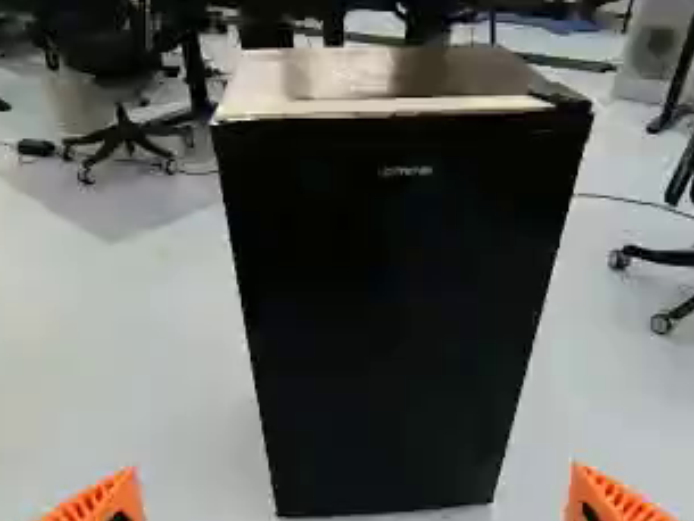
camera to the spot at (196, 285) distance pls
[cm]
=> About 183.1cm.
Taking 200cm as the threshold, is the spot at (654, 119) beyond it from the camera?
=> Yes.
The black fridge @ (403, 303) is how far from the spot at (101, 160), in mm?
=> About 2274mm.
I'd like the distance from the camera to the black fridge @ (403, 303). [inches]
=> About 31.5in.
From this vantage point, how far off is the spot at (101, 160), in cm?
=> About 265.1cm.
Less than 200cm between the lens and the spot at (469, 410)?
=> Yes.
